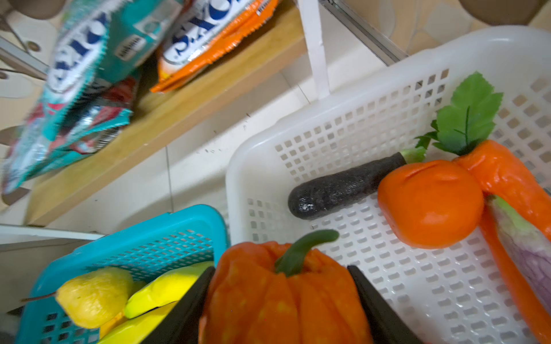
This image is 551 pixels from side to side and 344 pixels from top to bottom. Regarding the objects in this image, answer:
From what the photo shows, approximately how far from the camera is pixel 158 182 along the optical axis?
0.367 metres

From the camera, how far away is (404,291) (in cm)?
18.9

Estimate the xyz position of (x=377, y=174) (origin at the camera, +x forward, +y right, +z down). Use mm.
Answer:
(203, 99, 7)

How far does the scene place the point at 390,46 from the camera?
360mm

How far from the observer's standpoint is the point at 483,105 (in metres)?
0.160

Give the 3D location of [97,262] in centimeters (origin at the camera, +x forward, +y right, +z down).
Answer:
(22.2, -21.3, 10.3)

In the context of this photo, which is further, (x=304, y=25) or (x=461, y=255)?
(x=461, y=255)

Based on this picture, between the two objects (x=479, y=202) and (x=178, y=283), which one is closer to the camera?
(x=479, y=202)

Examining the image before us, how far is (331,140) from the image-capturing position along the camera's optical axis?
0.199 metres

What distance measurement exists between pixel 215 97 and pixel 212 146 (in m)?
0.225

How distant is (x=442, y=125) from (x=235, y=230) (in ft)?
0.658

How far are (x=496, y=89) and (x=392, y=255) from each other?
16.2 centimetres

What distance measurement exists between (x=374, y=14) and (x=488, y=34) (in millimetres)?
291

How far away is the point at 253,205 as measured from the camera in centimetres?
18.5

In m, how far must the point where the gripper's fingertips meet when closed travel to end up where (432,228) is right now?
0.126

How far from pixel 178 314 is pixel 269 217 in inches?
5.37

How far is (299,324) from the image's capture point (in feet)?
0.201

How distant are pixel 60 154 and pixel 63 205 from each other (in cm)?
4.4

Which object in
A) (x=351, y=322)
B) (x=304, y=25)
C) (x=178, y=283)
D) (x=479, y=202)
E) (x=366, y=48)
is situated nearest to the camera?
(x=351, y=322)

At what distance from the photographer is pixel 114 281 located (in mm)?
219

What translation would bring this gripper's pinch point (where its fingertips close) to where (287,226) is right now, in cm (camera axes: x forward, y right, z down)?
(12.5, 0.7, 1.2)

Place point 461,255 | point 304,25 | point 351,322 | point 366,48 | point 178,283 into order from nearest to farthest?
point 351,322
point 304,25
point 461,255
point 178,283
point 366,48

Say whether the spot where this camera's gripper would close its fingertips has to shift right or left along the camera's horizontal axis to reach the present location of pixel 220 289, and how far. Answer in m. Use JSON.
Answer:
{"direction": "left", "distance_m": 0.021}

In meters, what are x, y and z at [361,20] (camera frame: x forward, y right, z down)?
(0.404, 0.166, -0.288)

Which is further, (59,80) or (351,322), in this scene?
(59,80)

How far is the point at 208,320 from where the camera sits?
0.214ft

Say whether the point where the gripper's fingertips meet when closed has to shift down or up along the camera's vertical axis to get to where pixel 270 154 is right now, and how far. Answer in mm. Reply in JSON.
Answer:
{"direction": "up", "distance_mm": 63}
